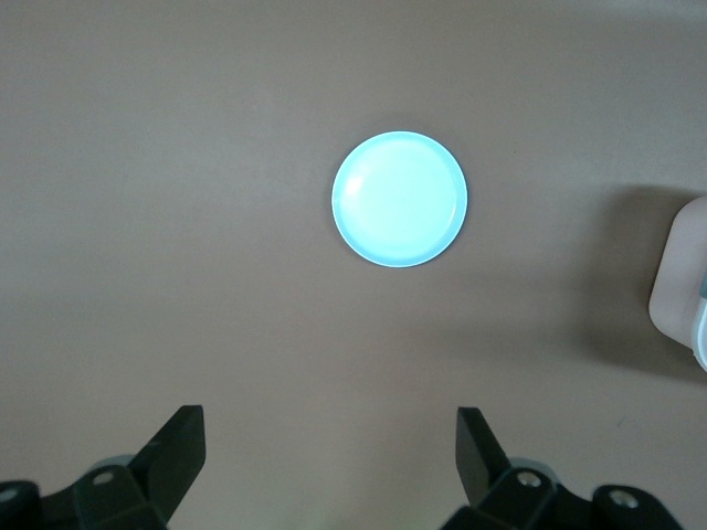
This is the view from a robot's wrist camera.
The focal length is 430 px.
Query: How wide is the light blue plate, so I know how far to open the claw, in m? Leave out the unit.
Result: 0.185
